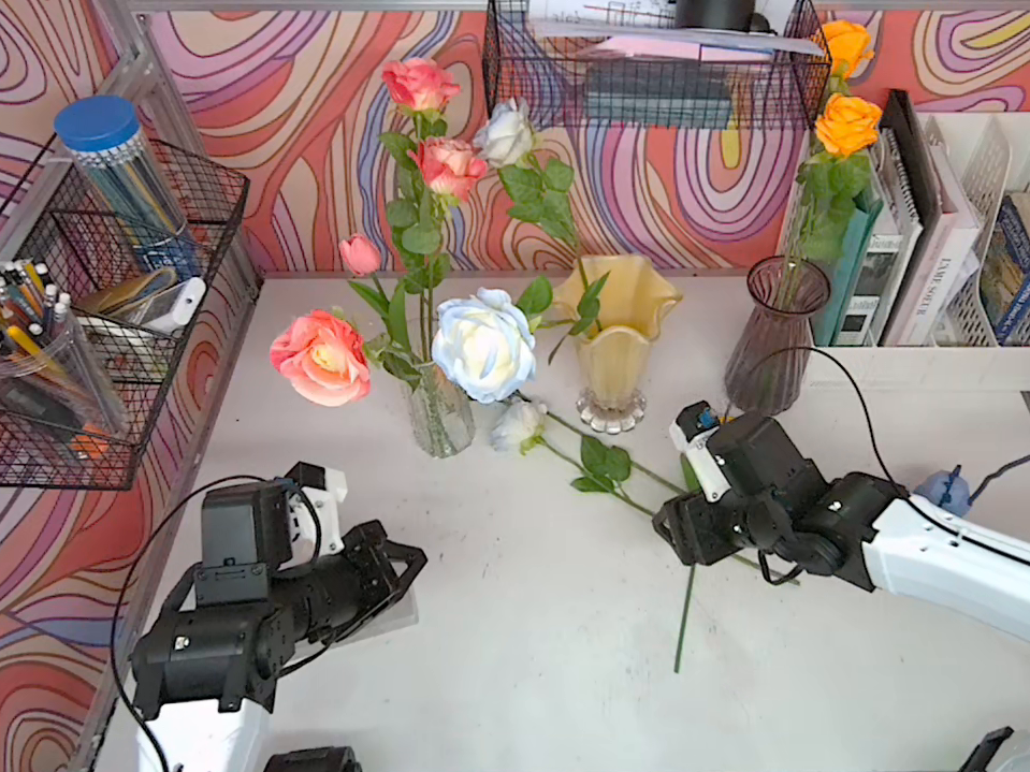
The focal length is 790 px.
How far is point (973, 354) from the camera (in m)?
1.068
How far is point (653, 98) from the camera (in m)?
0.830
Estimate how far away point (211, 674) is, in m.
0.482
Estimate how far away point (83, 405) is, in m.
0.691
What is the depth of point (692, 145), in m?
1.102
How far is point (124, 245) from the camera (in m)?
0.790
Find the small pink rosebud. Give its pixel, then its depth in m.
(363, 257), 0.821 m
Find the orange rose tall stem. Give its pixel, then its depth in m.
(847, 58), 0.869 m
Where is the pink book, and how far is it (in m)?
(946, 252), 0.933 m
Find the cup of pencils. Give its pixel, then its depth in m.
(27, 344), 0.596 m
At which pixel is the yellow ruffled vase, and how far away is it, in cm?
(613, 362), 94.6 cm
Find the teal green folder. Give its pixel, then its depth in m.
(844, 266), 0.920 m
